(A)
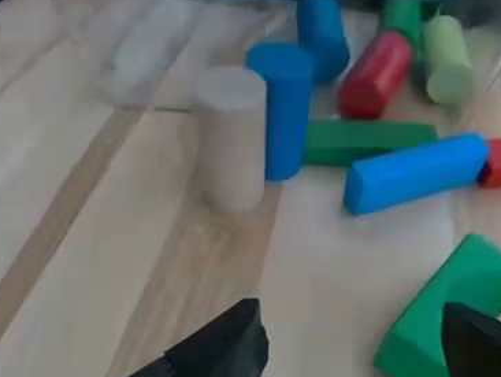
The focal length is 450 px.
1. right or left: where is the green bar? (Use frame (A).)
Right.
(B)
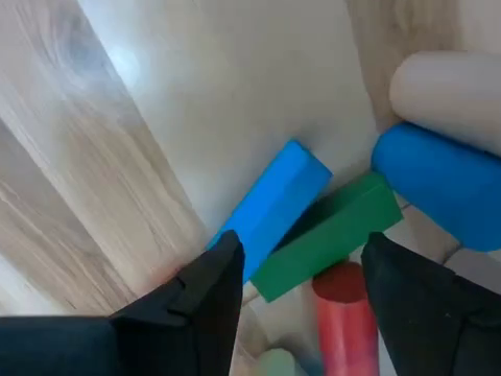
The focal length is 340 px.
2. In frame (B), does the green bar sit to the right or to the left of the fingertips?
Right.
